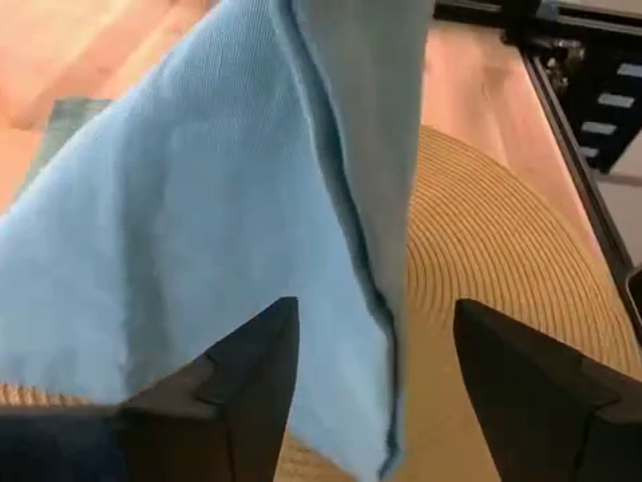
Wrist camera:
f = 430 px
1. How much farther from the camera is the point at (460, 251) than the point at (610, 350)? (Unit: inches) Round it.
2
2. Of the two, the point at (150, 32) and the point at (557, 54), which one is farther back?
point at (557, 54)
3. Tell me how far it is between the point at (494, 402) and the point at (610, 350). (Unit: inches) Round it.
9
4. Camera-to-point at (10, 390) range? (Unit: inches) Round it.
8
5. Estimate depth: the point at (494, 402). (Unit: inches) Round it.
3
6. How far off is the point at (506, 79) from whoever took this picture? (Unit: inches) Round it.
19
